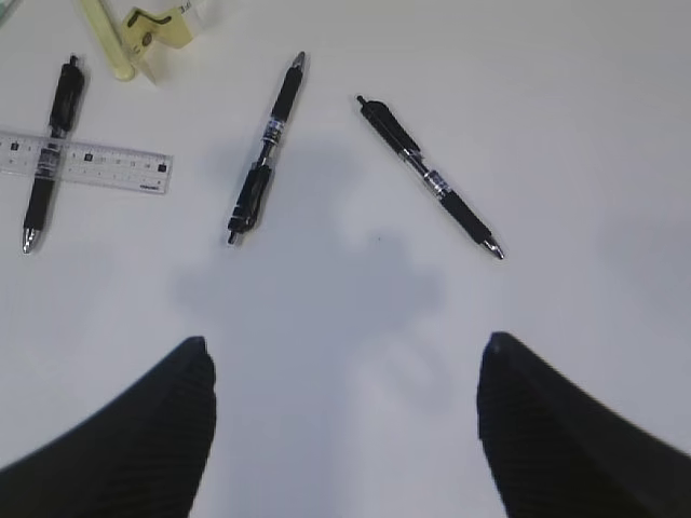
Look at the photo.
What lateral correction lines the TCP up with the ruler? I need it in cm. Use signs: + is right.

-16.8

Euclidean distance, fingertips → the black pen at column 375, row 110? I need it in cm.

26.8

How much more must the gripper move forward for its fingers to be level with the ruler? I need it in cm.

26.0

